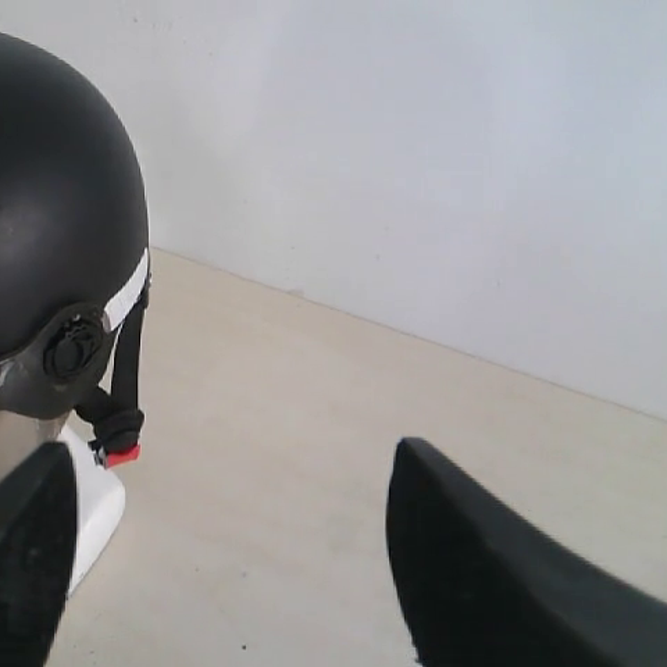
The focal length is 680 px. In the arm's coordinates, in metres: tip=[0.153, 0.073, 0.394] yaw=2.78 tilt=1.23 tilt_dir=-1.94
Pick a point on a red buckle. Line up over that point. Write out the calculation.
Red buckle: pixel (121, 456)
Spot straight below the gripper: below the image
Error right in the image ≈ -0.058 m
Error up in the image ≈ 0.208 m
Image right, in the arm's axes = (cos(yaw), sin(yaw)) = (cos(2.78), sin(2.78)) = (-0.935, 0.354)
Image up, in the arm's axes = (-sin(yaw), cos(yaw)) = (-0.354, -0.935)
Move = error right × image right + error up × image up = -0.058 × (-0.935, 0.354) + 0.208 × (-0.354, -0.935) = (-0.019, -0.215) m
Target = tip + move = (0.153, 0.073) + (-0.019, -0.215) = (0.134, -0.142) m
Distance to move = √((-0.019)² + (-0.215)²) = 0.216 m
Lined up before moving (within 0.02 m)? 0.216 ≥ 0.02, so no
